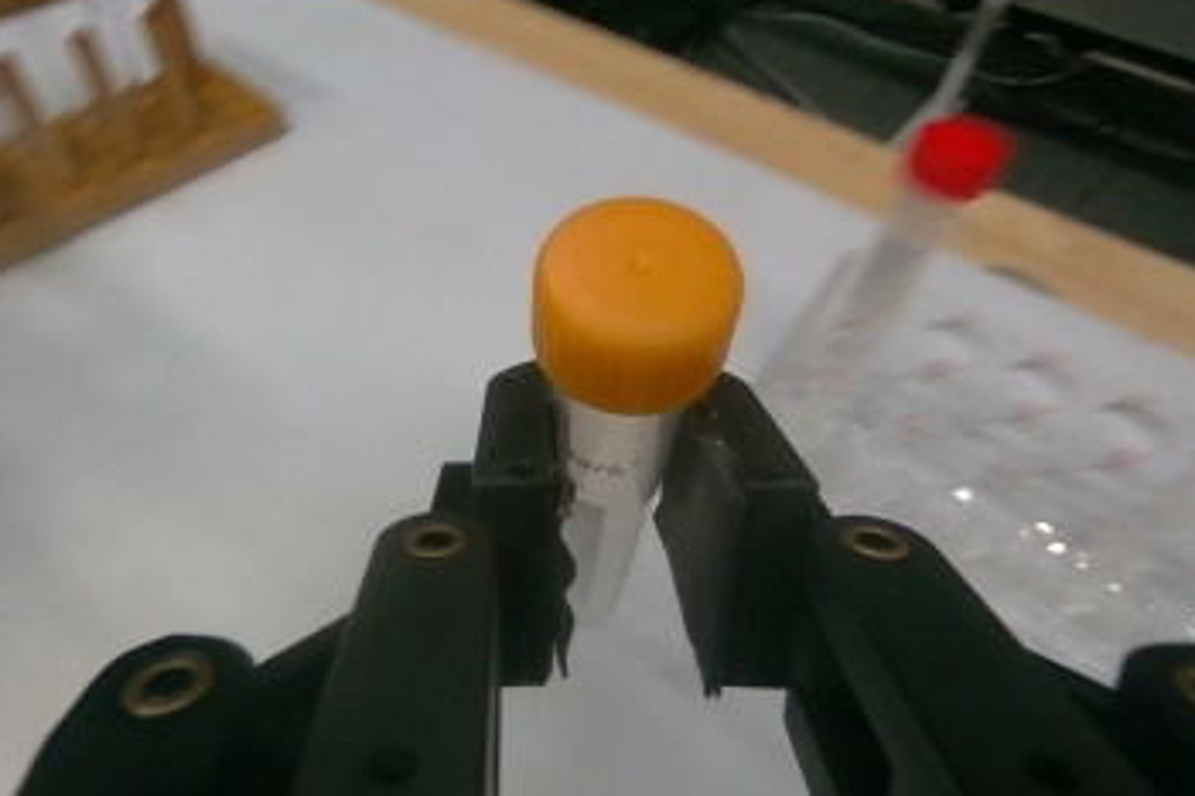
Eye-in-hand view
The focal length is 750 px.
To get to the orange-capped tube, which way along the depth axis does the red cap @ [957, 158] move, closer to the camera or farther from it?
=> Closer.
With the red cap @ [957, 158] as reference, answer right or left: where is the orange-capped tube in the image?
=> Left.
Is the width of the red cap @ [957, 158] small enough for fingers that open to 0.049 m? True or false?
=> True.
